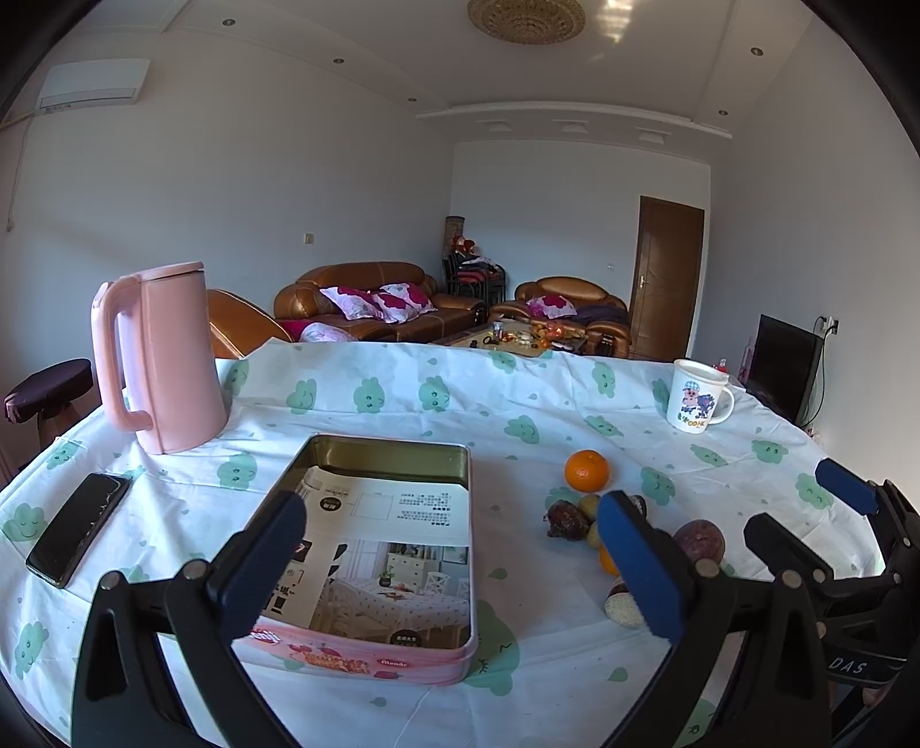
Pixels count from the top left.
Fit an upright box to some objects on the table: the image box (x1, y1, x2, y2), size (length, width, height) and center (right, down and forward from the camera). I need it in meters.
- dark dried fruit: [546, 499, 590, 541]; [0.036, 0.024, 0.028]; [0.088, 0.124, 0.257] m

